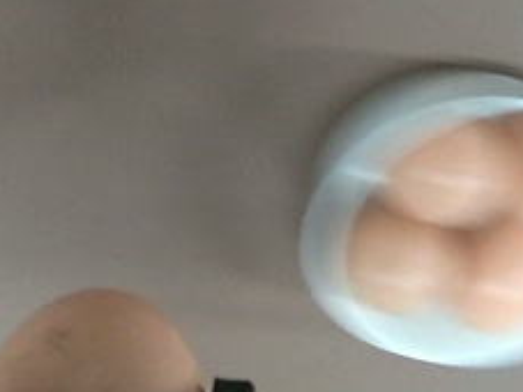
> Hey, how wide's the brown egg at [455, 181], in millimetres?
Approximately 43 millimetres
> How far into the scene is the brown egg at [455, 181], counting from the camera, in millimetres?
Approximately 303 millimetres
